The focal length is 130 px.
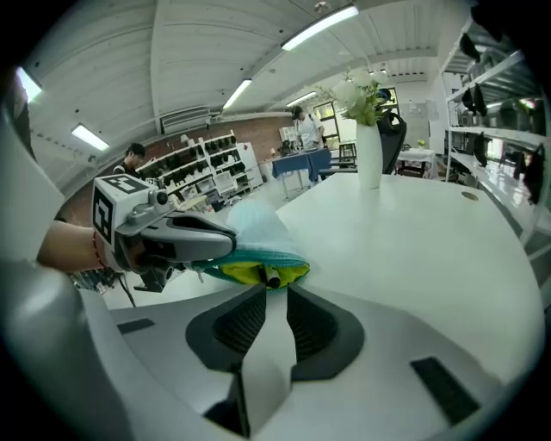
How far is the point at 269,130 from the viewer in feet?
14.607

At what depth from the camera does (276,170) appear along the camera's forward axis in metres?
2.307

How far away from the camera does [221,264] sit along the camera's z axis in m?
0.143

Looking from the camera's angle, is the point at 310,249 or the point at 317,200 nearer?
the point at 310,249

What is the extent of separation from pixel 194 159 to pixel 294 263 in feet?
12.784

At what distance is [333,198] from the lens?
0.343 meters

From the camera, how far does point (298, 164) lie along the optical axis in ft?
6.289

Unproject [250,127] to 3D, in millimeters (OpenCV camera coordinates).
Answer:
(-906, -3315, 4003)

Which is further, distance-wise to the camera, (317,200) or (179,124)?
(179,124)

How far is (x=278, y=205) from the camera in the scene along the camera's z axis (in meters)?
2.451

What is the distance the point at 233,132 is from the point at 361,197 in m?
4.725

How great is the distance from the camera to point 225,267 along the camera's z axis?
0.148 meters

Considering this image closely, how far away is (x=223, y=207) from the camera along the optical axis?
11.516 ft

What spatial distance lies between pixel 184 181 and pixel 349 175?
3.675 meters

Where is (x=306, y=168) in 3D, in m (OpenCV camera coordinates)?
(0.440, -0.777, 1.842)

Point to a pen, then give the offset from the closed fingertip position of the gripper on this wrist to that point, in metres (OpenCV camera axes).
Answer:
[272,280], offset (0.002, 0.020, 0.044)

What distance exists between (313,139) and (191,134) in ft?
11.305

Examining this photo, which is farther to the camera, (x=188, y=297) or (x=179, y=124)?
(x=179, y=124)
